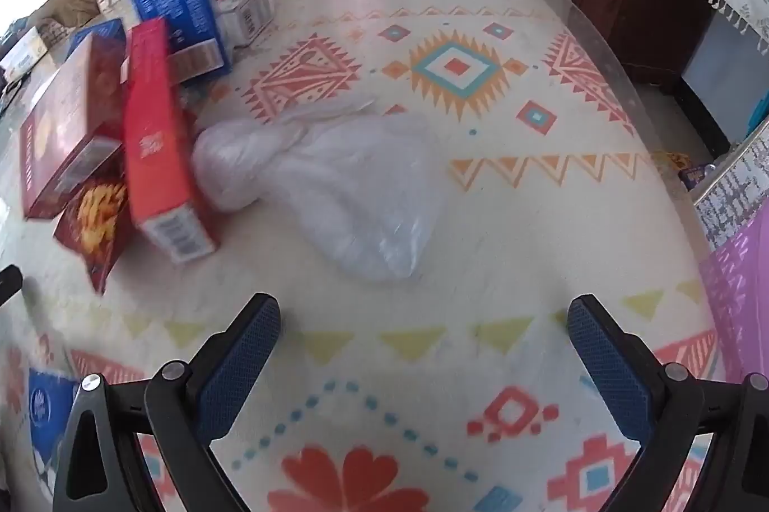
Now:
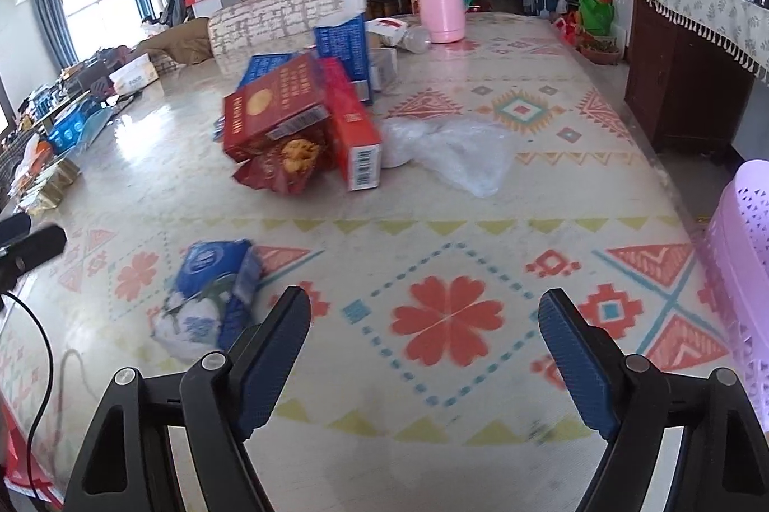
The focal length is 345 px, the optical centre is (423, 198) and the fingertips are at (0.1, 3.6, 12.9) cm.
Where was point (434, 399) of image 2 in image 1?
out of view
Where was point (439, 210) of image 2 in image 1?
[312, 306]
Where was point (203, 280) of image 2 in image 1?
[49, 439]
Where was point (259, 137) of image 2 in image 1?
[49, 194]
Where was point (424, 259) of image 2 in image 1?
[296, 411]
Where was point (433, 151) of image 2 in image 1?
[289, 191]
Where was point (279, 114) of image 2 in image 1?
[56, 159]
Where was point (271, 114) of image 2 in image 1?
[50, 159]
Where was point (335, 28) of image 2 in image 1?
out of view
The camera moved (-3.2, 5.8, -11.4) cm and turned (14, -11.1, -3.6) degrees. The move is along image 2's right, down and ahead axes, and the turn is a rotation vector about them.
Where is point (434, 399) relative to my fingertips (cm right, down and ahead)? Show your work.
In image 1: out of view, so can't triangulate
Estimated depth ≈ 13.5 cm
Right of the camera ≈ 0.5 cm
Down from the camera ≈ 9.0 cm
From the fingertips = (right, down, depth) - fingertips = (0.5, 9.0, 13.5) - (0.1, 3.6, 12.9) = (0.4, 5.4, 0.6) cm
Is that point where the fingertips would close? no
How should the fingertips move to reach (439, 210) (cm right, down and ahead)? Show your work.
In image 1: (312, 306)
Lens distortion: small
Without the rotation = (312, 306) rotated by (-14, 11.1, 3.6) degrees = (365, 395)
Disparity in y = 395 - 210 = 185 px
Pixels from centre = 395 - 198 = 197 px
Depth = (focal length * move down - pixels from centre * move ahead) / disparity = (345 * 5.8 - 197 * (-11.4)) / 185 = (2001 - (-2245.8)) / 185 = 4246.8 / 185 = 23.0 cm
Right of the camera = (x - centre x) * depth / focal length = (439 - 423) * 23.0 / 345 = 1.1 cm
Down from the camera = (y - centre y) * depth / focal length = (210 - 198) * 23.0 / 345 = 0.8 cm
From the fingertips = (right, down, depth) - fingertips = (1.1, 0.8, 23.0) - (0.1, 3.6, 12.9) = (1.0, -2.8, 10.1) cm
Is that point where the fingertips would close? no
